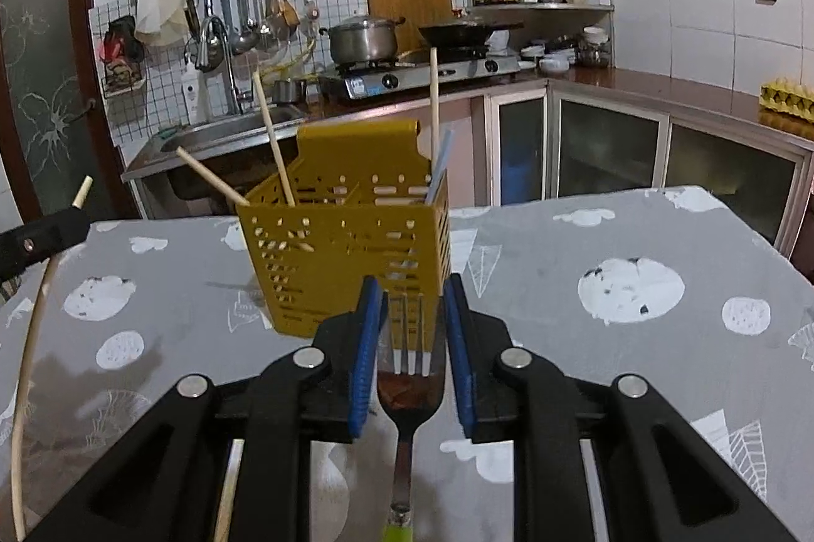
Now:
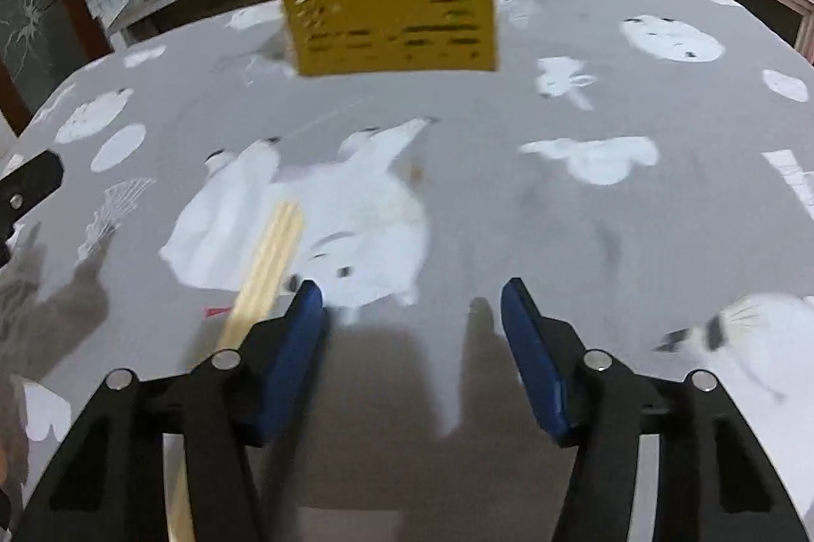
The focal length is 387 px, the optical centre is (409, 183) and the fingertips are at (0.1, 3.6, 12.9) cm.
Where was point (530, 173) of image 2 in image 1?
[442, 472]
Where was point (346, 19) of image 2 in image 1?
[310, 301]
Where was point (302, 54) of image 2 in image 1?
[276, 315]
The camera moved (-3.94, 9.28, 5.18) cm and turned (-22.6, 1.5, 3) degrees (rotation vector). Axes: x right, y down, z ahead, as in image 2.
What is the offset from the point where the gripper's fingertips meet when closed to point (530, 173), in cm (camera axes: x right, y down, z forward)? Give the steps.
Match in image 1: (442, 472)
Lens distortion: too large to triangulate
Depth by eye ≈ 18.5 cm
Right of the camera ≈ 6.0 cm
Down from the camera ≈ -0.5 cm
Offset = (right, down, depth) - fingertips = (6.0, -0.5, 18.5) - (0.1, 3.6, 12.9) = (5.9, -4.1, 5.6) cm
Would closing now pinch that exact spot? no
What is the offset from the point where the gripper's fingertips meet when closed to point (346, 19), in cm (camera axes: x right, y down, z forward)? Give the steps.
Match in image 1: (310, 301)
Lens distortion: too large to triangulate
Depth by eye ≈ 24.9 cm
Right of the camera ≈ -4.4 cm
Down from the camera ≈ -11.4 cm
Offset = (right, down, depth) - fingertips = (-4.4, -11.4, 24.9) - (0.1, 3.6, 12.9) = (-4.5, -15.0, 12.0) cm
Would closing now pinch that exact spot? no
